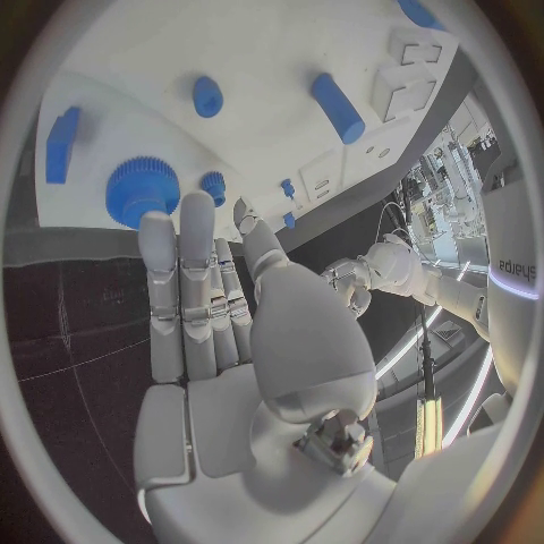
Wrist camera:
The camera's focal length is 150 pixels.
please estimate depth for the blue toothed knob located at <144, 188>
Measure in m. Roughly is fine. Number only.
=> 0.08
How far does the spot at <188, 126> lie from the point of view of this shot? Measure in m. Roughly is fine. Number only.
=> 0.07
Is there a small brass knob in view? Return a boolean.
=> False
